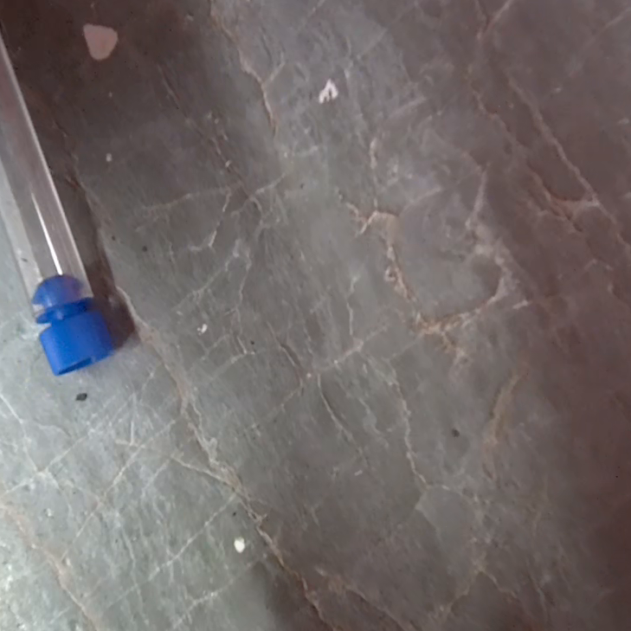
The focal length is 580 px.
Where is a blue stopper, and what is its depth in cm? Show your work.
Location: (79, 344)
Opposite edges: (51, 278), (86, 366)
Size in the image = sqrt((86 - 51)^2 + (366 - 278)^2) = 95 px
True size ≈ 2.1 cm
Depth = focal length * true size / size in the image = 580 * 2.1 / 95 = 12.8 cm
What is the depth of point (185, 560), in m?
0.15
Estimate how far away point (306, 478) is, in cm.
15.4
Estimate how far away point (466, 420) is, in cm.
15.8
